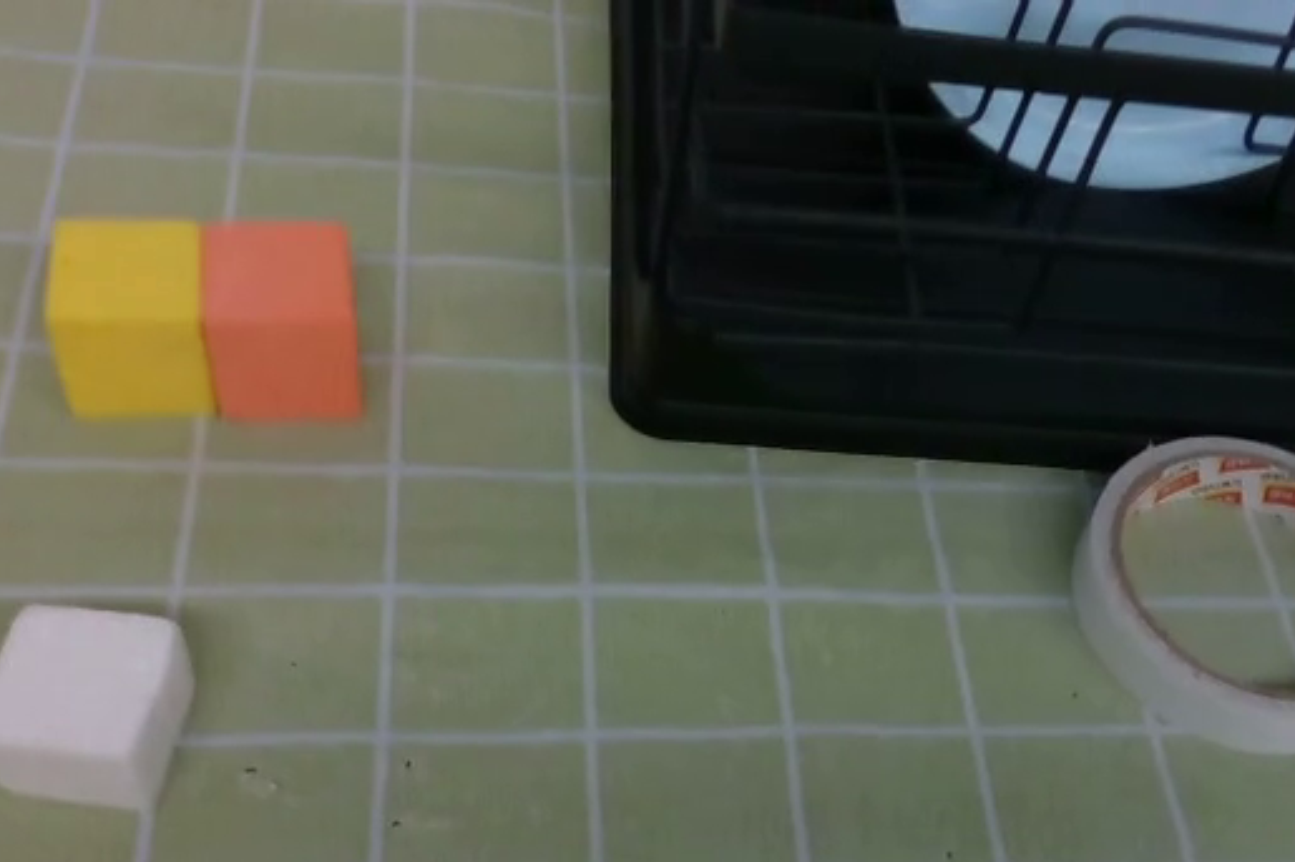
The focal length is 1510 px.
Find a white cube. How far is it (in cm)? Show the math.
Pixel: (86, 704)
Edge pixels: (80, 801), (101, 612)
Size in pixels = √((101 − 80)² + (801 − 612)²) = 190 px
Actual size ≈ 4.3 cm
Depth = focal length × actual size ÷ size in pixels = 1510 × 4.3 ÷ 190 = 34.2 cm
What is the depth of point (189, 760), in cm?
35.8
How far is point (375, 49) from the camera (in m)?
0.530
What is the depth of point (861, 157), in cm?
49.3
